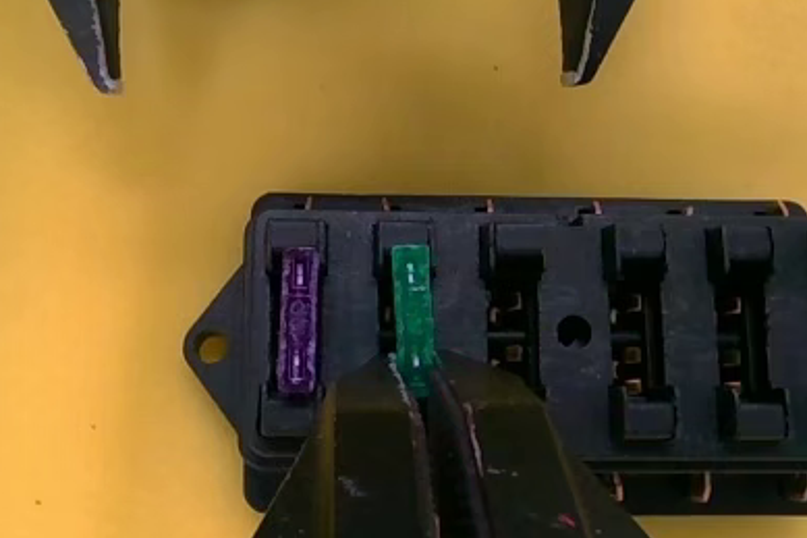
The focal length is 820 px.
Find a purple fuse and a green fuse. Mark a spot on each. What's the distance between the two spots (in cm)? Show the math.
Purple fuse: pixel (297, 293), depth ≈ 10.8 cm
Green fuse: pixel (413, 302), depth ≈ 10.7 cm
Difference in the image plane ≈ 1.5 cm
Depth difference = 10.8 - 10.7 = 0.1 cm
Distance = √(difference in the image plane² + depth difference²) = √(1.5² + 0.1²) = 1.5 cm
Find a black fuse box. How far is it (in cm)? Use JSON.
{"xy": [700, 339], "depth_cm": 11.1}
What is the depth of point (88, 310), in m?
0.135
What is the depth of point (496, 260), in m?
0.109
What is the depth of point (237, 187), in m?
0.140
